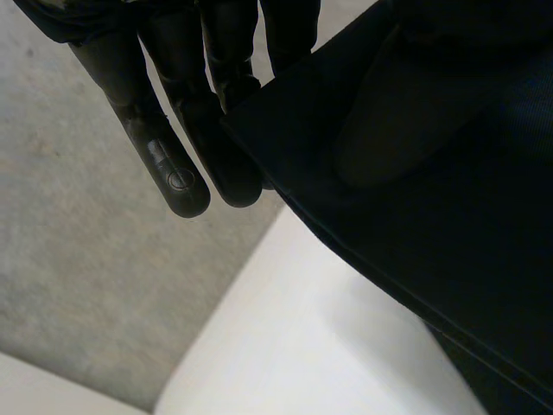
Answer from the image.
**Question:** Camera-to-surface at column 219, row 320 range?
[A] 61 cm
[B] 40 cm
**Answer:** A

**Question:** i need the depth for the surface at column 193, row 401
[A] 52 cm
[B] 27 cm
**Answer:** A

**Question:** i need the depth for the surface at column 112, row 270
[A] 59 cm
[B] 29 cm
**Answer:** A

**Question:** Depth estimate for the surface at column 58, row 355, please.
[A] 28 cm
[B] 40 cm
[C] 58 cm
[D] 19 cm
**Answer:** C

